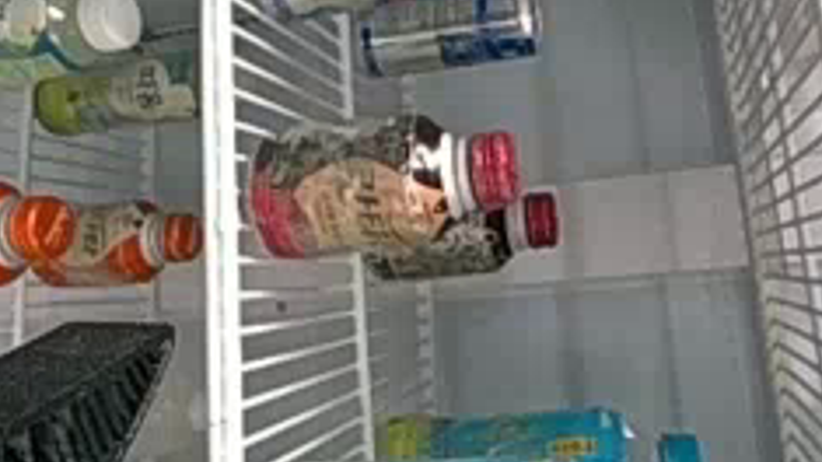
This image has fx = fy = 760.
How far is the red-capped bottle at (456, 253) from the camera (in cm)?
52.1
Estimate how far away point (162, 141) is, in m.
0.763
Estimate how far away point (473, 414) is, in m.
0.659
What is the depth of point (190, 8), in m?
0.712
